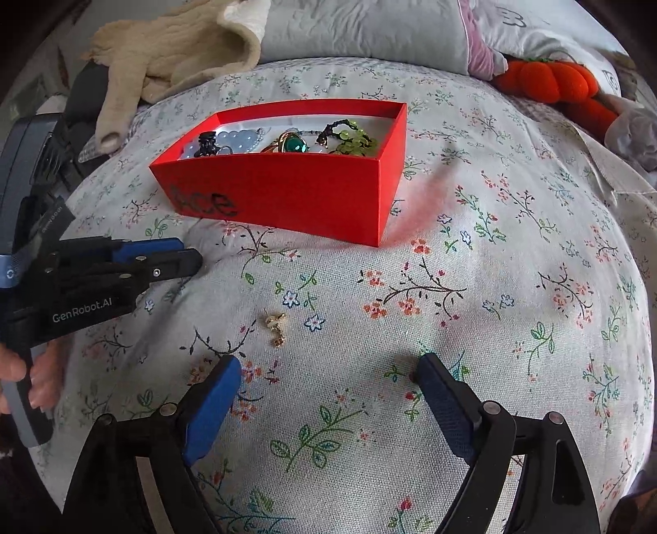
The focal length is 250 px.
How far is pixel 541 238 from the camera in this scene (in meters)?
0.141

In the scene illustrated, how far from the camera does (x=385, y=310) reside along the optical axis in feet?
0.408

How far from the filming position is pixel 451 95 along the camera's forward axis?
10.53 inches

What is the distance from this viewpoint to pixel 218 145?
0.567 feet

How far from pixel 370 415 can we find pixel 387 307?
53 millimetres

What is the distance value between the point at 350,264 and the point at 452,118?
30.5 centimetres

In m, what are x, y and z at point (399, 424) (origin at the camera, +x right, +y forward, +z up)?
(0.030, 0.095, -0.058)

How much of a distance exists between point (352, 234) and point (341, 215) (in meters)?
0.014

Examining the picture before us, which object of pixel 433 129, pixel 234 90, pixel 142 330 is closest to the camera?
pixel 142 330

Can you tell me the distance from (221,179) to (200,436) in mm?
137

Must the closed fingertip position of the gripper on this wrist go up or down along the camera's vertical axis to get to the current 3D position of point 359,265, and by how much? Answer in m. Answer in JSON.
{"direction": "up", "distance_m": 0.049}

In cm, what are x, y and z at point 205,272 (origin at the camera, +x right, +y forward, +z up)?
(-7.6, 14.2, 1.0)

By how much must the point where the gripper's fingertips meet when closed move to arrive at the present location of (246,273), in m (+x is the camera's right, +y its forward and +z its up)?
(-0.048, 0.007, 0.045)

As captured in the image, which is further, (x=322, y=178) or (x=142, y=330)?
(x=142, y=330)

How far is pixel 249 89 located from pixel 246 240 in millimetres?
402

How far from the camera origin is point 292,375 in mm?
109

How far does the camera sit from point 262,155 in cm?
11.0

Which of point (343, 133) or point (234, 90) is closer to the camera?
point (343, 133)

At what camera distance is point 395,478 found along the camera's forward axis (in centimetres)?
8.1

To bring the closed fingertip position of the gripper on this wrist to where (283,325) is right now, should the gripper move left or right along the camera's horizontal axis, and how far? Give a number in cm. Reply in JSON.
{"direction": "left", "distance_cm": 2.4}

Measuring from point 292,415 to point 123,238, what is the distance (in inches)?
8.87

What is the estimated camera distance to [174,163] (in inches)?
5.23

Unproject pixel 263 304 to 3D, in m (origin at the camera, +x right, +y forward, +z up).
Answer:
(-0.035, 0.130, -0.008)

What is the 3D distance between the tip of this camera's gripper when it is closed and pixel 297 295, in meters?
0.038

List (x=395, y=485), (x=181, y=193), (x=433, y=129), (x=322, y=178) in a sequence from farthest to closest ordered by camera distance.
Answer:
(x=433, y=129) > (x=181, y=193) > (x=322, y=178) > (x=395, y=485)

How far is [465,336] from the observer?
11.2cm

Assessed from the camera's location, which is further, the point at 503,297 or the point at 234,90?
the point at 234,90
